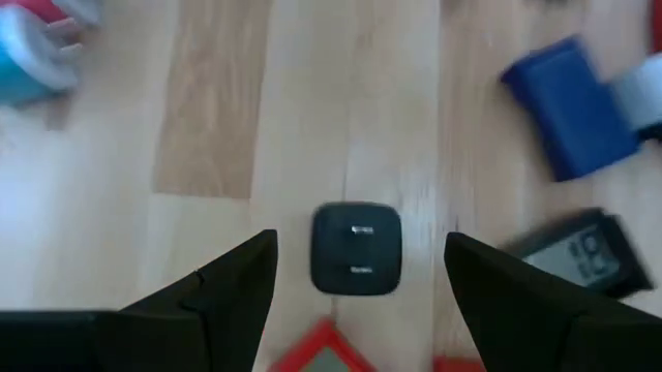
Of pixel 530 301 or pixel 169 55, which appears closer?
pixel 530 301

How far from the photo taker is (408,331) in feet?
0.492

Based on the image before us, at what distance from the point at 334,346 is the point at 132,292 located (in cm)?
9.1

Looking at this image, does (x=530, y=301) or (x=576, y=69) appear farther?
(x=576, y=69)

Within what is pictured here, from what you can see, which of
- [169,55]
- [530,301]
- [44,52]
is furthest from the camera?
[169,55]

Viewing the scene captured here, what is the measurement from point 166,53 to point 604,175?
0.225 metres

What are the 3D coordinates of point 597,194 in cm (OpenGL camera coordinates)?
(13.0, -0.3, -16.3)

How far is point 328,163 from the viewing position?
0.160 m

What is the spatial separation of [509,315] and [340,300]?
3.43 inches

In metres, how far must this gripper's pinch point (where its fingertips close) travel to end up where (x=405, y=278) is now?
0.055

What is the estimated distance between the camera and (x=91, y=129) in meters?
0.158

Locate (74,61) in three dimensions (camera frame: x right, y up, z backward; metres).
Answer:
(-0.122, 0.061, -0.159)

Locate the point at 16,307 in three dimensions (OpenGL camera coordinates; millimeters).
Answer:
(-136, -51, -144)

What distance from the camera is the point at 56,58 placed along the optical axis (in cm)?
14.7

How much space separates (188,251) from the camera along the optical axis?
151 mm

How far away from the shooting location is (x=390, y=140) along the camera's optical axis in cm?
16.3

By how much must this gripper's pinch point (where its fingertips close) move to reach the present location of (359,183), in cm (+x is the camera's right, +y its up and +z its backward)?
(0.3, 2.1, -5.0)

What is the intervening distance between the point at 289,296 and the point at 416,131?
9.8cm

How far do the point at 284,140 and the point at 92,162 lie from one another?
0.090m

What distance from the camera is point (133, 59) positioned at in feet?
0.538

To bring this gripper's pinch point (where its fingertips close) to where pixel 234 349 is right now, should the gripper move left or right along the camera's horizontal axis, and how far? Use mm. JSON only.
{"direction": "left", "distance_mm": 32}

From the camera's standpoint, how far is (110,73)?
0.162 meters

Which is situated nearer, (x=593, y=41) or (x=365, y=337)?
(x=365, y=337)

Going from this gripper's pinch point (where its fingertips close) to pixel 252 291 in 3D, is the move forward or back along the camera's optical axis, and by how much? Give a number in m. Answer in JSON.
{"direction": "back", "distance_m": 0.027}

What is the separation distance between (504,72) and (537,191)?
6.1 centimetres

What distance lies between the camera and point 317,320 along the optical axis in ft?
0.488

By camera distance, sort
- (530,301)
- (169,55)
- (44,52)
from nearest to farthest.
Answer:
(530,301) → (44,52) → (169,55)
